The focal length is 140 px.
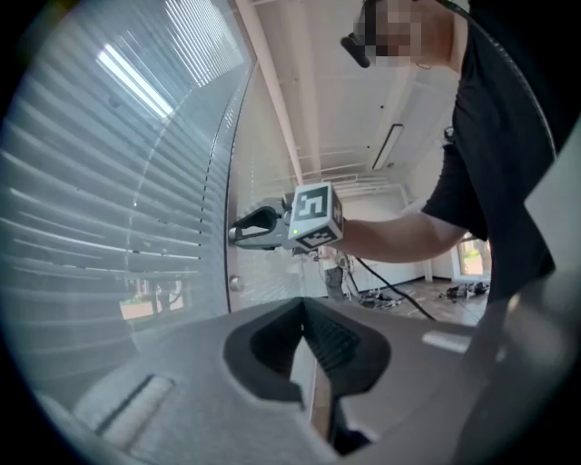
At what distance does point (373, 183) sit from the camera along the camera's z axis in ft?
10.13

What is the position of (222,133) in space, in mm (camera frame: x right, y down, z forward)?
(-181, -250, 288)

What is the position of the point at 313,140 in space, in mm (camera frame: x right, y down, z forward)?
(410, -1795, 2444)

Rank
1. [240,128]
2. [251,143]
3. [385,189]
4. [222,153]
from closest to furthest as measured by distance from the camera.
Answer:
[222,153], [240,128], [251,143], [385,189]

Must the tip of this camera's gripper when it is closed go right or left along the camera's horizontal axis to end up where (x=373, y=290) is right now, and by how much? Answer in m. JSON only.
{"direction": "right", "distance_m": 1.863}

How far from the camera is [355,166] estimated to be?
3239 mm

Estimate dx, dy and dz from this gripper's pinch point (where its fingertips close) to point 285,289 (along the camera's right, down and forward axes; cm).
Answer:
(-4.5, 23.6, 52.6)

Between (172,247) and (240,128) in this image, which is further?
(240,128)

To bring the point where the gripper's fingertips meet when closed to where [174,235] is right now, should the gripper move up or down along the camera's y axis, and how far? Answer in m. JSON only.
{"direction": "up", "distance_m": 0.045}

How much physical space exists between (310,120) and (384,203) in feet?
9.33

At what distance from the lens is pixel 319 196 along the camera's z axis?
185mm

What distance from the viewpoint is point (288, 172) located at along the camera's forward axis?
1.27 m

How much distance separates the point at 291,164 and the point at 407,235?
161.5 cm

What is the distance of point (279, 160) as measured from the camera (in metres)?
0.93

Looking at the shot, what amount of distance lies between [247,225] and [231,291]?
0.14 meters

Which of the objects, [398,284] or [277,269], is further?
[398,284]

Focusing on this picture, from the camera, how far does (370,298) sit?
7.439ft

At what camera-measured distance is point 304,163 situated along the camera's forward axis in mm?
3191

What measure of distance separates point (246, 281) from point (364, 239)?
27.6 centimetres

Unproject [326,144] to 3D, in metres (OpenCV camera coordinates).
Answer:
(0.704, -1.808, 2.598)

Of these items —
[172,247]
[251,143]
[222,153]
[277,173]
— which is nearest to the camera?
[172,247]

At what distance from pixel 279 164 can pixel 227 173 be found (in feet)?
2.25

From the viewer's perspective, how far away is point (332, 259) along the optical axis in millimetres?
1751

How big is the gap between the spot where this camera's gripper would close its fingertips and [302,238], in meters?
0.09

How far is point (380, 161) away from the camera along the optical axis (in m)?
2.19

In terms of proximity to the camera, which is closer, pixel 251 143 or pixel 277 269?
pixel 251 143

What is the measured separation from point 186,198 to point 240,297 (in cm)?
22.4
